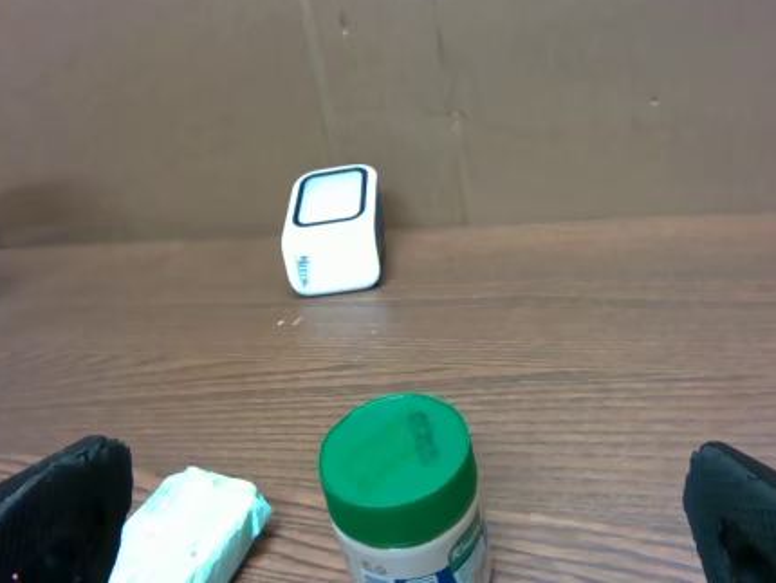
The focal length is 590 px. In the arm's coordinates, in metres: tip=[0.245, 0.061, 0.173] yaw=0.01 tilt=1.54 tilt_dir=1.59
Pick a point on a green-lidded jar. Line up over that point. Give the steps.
Green-lidded jar: at (397, 455)
Where the gripper would land: below the picture
Offset right in the picture ≈ -0.024 m
Offset up in the picture ≈ 0.110 m
Picture right, in the arm's axes = (cos(yaw), sin(yaw)) = (cos(0.01), sin(0.01)) = (1.000, 0.010)
Picture up, in the arm's axes = (-sin(yaw), cos(yaw)) = (-0.010, 1.000)
Move = offset right · picture right + offset up · picture up = -0.024 · (1.000, 0.010) + 0.110 · (-0.010, 1.000) = (-0.025, 0.110) m
New position = tip + move = (0.245, 0.061) + (-0.025, 0.110) = (0.220, 0.171) m
Distance to move = √((-0.025)² + 0.110²) = 0.113 m
Lined up before moving (within 0.02 m)? 0.113 ≥ 0.02, so no
